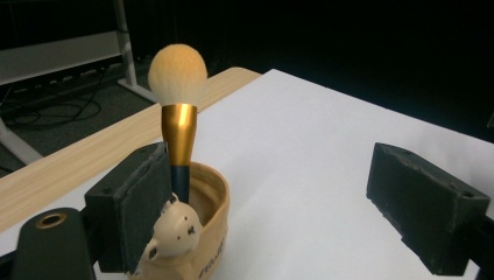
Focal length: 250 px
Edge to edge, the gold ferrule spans 0.9 in.
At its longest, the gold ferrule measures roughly 1.8 in.
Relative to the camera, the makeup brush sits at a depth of 7.3 in.
